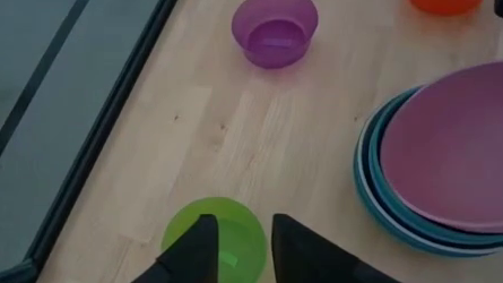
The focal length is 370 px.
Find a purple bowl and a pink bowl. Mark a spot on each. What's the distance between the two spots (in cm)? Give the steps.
Purple bowl: at (276, 16), depth ≈ 53.9 cm
Pink bowl: at (477, 154), depth ≈ 33.1 cm
Gap across the image ≈ 25.9 cm
Depth gap = 53.9 - 33.1 = 20.8 cm
Total distance = √(gap across the image² + depth gap²) = √(25.9² + 20.8²) = 33.2 cm
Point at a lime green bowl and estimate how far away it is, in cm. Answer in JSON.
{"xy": [243, 242], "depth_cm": 44.1}
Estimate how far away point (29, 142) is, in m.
1.503
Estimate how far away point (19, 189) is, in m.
1.424
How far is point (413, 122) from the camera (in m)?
0.345
